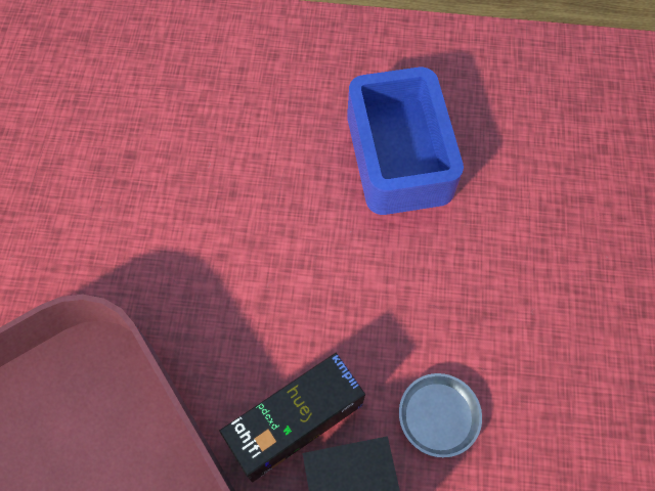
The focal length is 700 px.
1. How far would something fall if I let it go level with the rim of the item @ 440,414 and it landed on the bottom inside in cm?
0.7 cm
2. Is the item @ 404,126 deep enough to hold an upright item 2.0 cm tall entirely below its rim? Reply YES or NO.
YES
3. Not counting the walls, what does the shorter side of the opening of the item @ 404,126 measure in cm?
4.9 cm
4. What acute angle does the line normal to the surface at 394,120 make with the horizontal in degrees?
90°
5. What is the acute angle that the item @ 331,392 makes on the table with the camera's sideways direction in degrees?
34°
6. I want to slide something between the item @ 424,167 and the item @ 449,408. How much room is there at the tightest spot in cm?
12.3 cm
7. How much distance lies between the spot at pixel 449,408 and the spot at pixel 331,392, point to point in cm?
8.5 cm
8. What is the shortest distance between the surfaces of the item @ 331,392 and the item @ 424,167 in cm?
11.9 cm
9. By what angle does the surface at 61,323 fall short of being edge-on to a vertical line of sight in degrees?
0°
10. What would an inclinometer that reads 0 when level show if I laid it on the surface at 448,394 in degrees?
0°
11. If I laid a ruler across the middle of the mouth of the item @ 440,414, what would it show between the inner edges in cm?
5.0 cm
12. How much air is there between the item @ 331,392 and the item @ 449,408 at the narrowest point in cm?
2.3 cm
